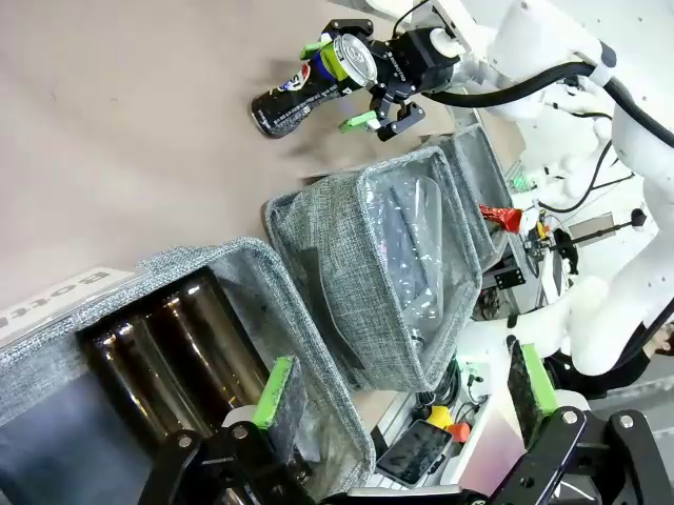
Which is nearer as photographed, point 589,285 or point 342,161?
point 342,161

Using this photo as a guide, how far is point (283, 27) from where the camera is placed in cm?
47.5

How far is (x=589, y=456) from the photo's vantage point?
0.076 m

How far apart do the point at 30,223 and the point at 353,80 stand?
293 mm

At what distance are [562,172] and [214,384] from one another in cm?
199.8

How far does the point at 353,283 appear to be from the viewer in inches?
12.71

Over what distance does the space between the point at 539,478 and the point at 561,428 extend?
2.0cm

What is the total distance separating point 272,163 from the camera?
39.3 cm

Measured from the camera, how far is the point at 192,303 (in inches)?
9.02

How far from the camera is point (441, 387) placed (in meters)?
0.781

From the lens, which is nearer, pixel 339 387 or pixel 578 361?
pixel 339 387

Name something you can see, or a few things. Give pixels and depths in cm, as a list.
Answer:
- Bottle basket (363, 284): 32.1 cm

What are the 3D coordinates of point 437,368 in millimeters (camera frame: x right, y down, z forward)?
(104, 115, 377)

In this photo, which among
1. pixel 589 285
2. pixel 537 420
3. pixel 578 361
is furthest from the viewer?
pixel 589 285

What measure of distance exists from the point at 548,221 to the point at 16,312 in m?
2.411

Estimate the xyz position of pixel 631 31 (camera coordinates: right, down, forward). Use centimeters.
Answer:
(219.4, -169.5, 184.2)

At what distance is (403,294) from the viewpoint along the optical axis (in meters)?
0.503

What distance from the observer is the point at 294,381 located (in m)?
0.128
